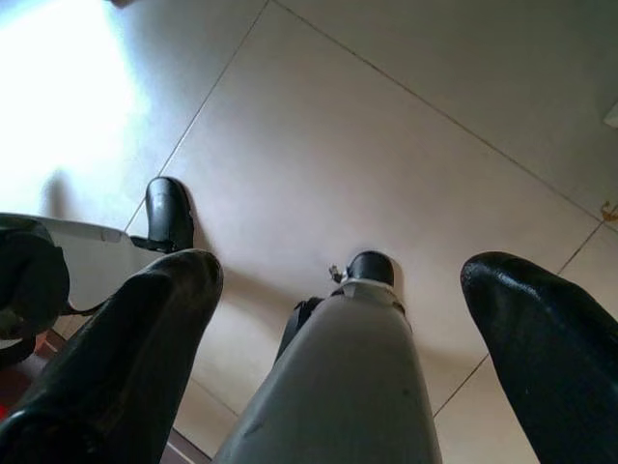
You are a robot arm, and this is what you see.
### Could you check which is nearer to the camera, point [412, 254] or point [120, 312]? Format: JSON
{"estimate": "point [120, 312]"}

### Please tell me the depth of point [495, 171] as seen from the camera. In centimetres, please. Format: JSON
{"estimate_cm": 53.9}

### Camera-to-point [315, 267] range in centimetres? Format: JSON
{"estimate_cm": 59.7}

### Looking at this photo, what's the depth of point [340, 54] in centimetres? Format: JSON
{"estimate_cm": 56.2}

